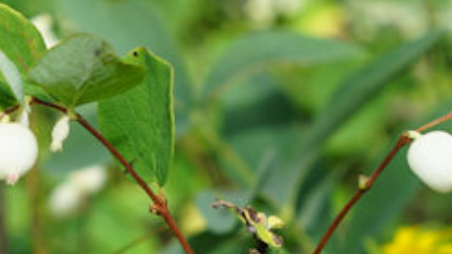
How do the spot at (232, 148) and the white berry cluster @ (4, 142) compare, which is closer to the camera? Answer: white berry cluster @ (4, 142)
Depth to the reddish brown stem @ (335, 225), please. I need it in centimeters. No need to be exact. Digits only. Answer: 22
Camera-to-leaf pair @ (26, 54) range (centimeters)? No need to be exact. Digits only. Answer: 22
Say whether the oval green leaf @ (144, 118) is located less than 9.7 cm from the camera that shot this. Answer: no
